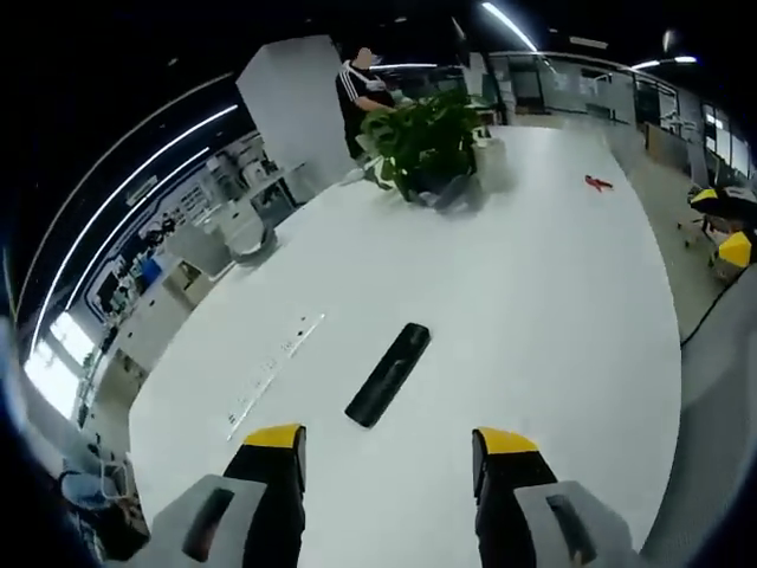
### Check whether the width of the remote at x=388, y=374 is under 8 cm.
Yep

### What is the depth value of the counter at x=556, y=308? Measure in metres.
0.292 m

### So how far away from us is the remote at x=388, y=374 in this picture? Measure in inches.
12.0 in

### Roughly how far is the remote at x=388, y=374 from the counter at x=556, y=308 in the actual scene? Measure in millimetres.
247 mm

